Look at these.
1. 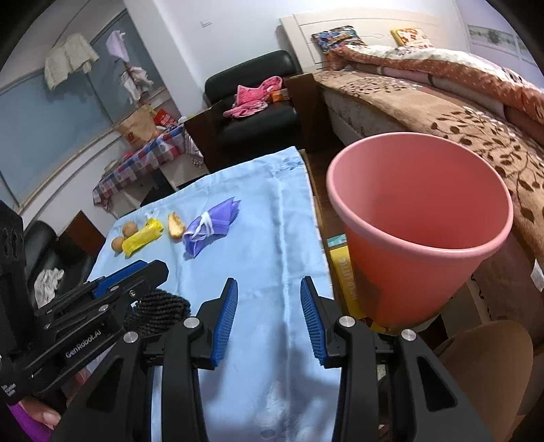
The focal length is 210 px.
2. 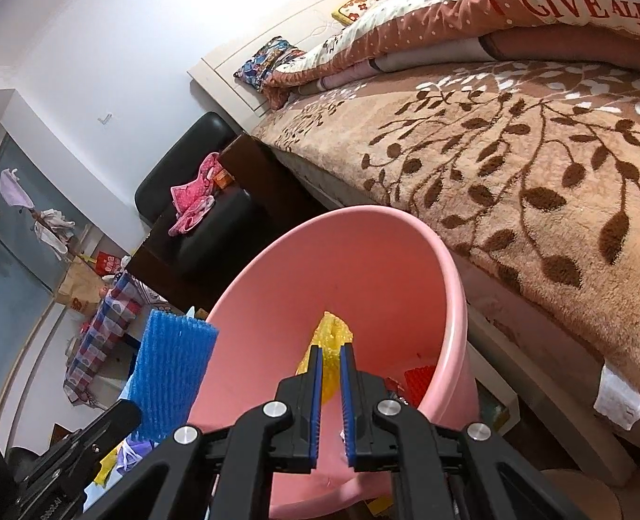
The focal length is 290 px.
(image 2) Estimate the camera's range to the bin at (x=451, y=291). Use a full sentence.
Looking through the camera, the bin at (x=451, y=291) is about 116 mm away.
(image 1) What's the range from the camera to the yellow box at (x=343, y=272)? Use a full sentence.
The yellow box at (x=343, y=272) has a depth from the camera of 378 mm.
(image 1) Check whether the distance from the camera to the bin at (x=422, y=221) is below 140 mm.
No
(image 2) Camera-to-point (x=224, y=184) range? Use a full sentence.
The depth of point (x=224, y=184) is 1482 mm.
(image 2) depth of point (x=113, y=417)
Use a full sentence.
From where the picture was taken, point (x=113, y=417) is about 113 mm away.
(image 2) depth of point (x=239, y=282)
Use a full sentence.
Point (x=239, y=282) has a depth from the camera of 261 mm.
